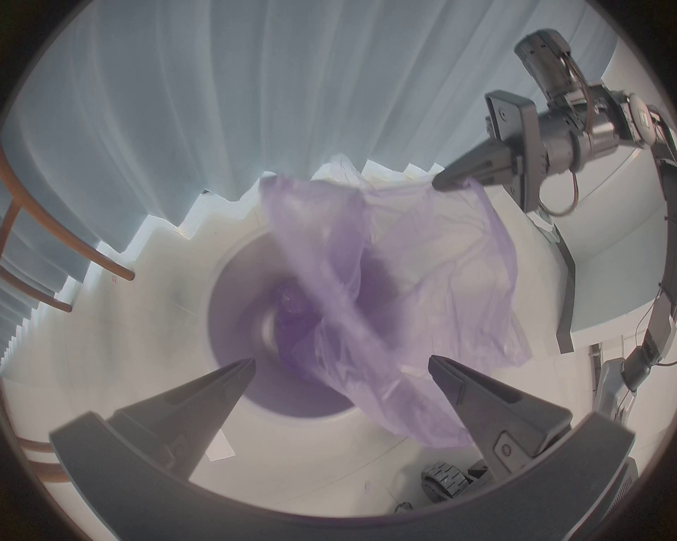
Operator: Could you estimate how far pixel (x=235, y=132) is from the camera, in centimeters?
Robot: 29.6 centimeters
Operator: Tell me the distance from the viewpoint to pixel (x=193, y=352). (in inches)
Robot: 12.5 inches
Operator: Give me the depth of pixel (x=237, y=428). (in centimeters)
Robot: 27.8 centimeters
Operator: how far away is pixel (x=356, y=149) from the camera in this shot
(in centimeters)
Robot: 51.5 centimeters
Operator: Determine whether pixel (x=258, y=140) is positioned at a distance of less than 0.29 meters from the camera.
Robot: nope
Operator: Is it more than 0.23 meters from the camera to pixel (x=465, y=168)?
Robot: nope
